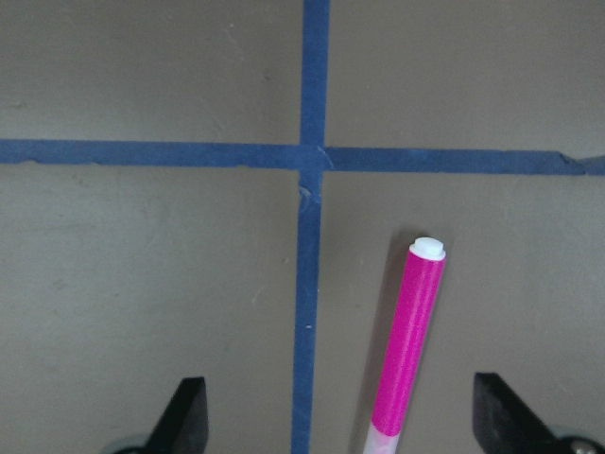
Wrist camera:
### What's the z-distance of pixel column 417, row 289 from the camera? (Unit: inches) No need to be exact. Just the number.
7

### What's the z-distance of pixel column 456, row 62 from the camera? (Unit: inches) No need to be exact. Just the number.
7

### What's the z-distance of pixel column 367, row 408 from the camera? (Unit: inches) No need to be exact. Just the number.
9

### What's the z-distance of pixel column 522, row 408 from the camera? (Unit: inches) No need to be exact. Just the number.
5

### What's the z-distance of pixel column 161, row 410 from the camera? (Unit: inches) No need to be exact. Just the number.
9

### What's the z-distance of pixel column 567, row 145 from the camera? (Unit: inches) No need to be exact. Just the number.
7

